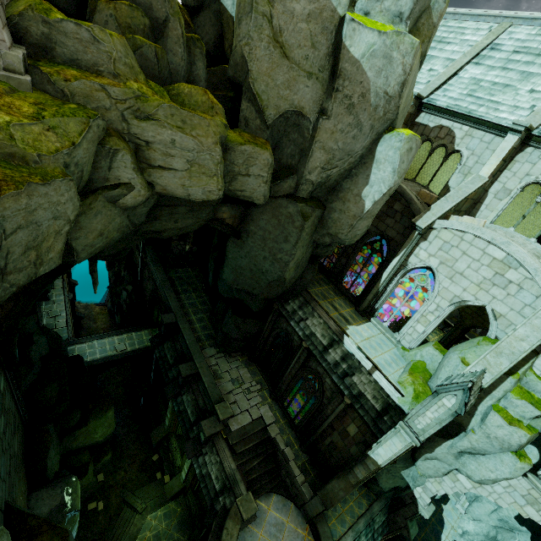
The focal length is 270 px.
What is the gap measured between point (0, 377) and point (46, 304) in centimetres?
1981

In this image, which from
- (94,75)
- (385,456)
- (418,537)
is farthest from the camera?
(418,537)

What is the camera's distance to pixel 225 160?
400 inches

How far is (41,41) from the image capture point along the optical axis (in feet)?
24.2

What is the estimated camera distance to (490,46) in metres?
16.2

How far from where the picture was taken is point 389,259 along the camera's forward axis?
1549 centimetres

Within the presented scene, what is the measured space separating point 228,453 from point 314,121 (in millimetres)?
17612

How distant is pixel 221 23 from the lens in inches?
623

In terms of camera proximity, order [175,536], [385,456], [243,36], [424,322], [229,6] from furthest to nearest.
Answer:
[175,536], [229,6], [424,322], [385,456], [243,36]

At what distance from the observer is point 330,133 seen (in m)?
10.7

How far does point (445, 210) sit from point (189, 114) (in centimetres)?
1229

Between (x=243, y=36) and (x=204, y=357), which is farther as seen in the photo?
(x=204, y=357)

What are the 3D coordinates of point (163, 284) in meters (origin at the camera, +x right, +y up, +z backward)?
(-9.10, -1.19, -23.02)

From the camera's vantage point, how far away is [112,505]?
19.3 meters

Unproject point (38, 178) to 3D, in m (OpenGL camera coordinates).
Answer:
(-4.41, 1.74, -5.14)

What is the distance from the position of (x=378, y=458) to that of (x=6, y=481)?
1442 cm

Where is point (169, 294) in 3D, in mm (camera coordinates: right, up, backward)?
(-8332, -1987, -22312)

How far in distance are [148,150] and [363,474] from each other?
636 inches

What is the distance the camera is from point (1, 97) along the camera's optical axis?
572 centimetres

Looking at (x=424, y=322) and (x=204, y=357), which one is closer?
(x=424, y=322)

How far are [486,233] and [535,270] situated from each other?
222cm

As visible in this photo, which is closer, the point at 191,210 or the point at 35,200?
the point at 35,200

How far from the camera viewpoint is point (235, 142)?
1002 centimetres
